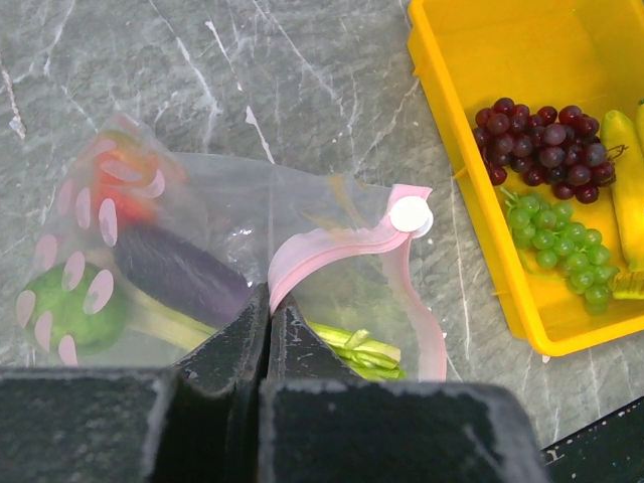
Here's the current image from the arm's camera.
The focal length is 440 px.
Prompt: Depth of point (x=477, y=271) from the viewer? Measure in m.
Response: Approx. 0.452 m

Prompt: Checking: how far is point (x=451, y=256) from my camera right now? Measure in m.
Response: Approx. 0.452 m

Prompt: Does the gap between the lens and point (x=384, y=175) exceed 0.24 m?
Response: Yes

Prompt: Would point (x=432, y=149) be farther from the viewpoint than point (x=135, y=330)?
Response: Yes

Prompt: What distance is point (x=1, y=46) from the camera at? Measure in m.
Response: Approx. 0.436 m

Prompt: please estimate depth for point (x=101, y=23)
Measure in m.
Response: Approx. 0.456 m

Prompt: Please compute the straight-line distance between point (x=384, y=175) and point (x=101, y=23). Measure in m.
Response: Approx. 0.350 m

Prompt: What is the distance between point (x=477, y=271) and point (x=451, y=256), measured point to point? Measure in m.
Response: Approx. 0.031 m

